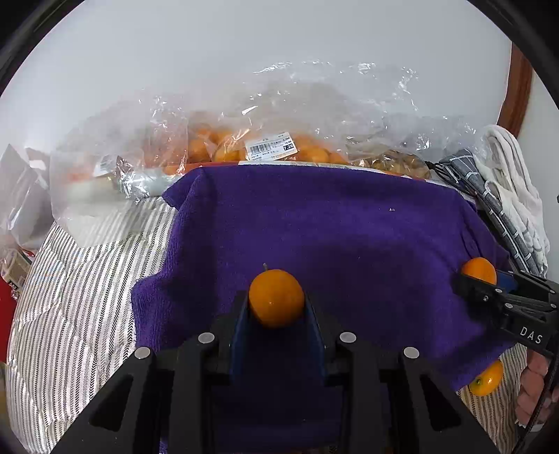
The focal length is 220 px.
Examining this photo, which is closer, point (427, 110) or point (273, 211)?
point (273, 211)

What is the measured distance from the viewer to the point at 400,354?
6.4 centimetres

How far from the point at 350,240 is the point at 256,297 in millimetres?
106

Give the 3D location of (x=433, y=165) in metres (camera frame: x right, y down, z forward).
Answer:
(0.286, -0.141, 0.296)

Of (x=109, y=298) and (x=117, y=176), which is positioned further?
(x=117, y=176)

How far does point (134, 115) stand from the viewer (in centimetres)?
18.8

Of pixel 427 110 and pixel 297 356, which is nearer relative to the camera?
pixel 297 356

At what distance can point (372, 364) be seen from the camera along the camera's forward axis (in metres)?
0.060

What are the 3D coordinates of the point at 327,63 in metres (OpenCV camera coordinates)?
(0.068, -0.239, 0.207)

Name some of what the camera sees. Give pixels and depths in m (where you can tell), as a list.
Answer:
- mandarin (478, 269)
- small smooth orange fruit (275, 293): 0.105 m
- purple towel (349, 227): 0.188 m

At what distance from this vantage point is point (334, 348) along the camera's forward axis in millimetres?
72

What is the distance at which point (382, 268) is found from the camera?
160 millimetres

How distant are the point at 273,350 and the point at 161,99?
299mm

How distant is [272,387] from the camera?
100mm

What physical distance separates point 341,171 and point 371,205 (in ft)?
0.161

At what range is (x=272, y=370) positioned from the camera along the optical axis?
0.351 ft

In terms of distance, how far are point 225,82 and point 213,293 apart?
0.918ft

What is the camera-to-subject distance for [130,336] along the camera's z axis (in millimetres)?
112
